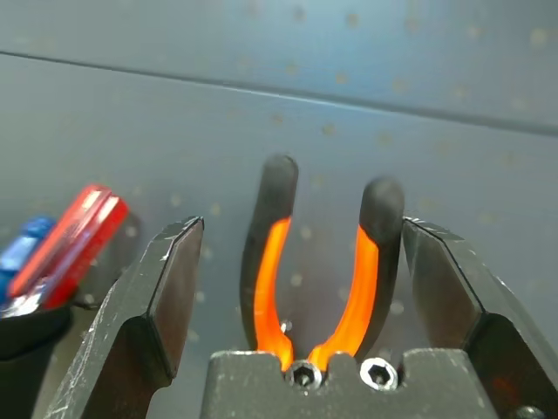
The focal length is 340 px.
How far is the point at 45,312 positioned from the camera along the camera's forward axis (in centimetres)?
14.0

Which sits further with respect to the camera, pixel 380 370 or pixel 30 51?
pixel 30 51

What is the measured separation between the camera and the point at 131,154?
0.665 feet

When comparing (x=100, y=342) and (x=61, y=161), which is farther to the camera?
(x=61, y=161)

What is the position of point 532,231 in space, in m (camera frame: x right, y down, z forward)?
(0.109, 0.009, 0.145)

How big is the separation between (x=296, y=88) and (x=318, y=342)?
12.9 cm

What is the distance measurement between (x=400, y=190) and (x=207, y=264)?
4.28 inches

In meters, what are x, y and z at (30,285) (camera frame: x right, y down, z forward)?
(-0.116, 0.036, 0.162)

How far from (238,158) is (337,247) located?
69 millimetres

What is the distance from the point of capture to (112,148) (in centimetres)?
20.6

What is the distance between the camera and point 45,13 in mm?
218

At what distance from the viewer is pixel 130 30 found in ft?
0.653

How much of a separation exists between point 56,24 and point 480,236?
27.1 centimetres

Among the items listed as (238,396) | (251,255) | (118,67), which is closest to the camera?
(238,396)

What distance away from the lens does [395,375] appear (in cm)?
6.0

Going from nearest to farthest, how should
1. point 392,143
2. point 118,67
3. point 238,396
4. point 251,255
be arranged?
1. point 238,396
2. point 251,255
3. point 392,143
4. point 118,67

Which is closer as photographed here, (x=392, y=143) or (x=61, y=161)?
(x=392, y=143)

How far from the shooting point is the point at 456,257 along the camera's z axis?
0.093 metres

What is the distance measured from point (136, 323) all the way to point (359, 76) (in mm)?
144

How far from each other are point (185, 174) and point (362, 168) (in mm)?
96

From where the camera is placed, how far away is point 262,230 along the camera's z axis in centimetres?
12.2

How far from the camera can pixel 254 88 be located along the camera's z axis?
0.587ft

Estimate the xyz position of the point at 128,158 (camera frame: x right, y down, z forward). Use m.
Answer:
(-0.087, -0.030, 0.204)
